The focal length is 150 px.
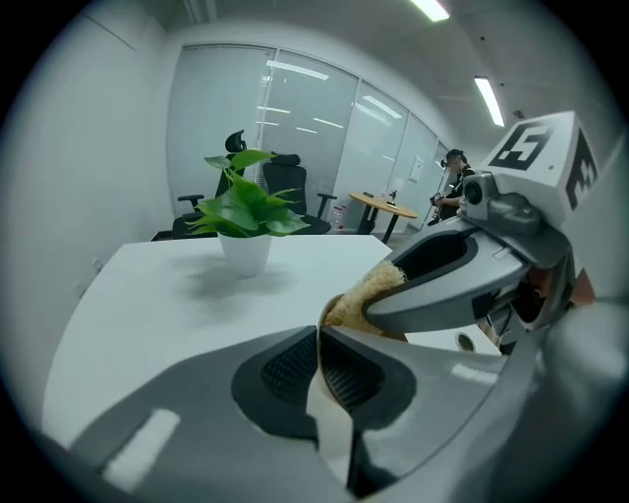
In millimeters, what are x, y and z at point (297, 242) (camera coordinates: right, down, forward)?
(-54, -31, 431)

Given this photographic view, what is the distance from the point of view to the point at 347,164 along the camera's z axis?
1869mm

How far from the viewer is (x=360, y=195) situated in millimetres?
1878

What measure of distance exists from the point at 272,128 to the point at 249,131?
26.3cm

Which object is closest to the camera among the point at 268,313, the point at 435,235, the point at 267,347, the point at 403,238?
the point at 267,347

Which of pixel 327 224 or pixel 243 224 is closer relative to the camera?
pixel 243 224

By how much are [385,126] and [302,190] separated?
1695 mm

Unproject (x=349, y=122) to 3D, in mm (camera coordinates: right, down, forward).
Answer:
(438, -1706, 1540)

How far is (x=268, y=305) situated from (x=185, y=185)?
6.498 ft

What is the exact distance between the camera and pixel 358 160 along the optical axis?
188.4cm

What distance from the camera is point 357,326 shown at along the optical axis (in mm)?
97

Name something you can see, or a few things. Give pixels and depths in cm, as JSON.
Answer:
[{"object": "scrubber", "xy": [361, 292], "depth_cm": 9.6}, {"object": "white pot", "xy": [244, 254], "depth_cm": 23.7}]

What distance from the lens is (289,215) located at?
25.2 cm

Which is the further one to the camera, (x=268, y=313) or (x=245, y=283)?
(x=245, y=283)

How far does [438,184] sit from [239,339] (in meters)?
4.447

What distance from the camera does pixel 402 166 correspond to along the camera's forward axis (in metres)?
2.201

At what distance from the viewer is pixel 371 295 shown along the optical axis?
0.307ft

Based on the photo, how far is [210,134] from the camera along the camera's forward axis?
1136 millimetres
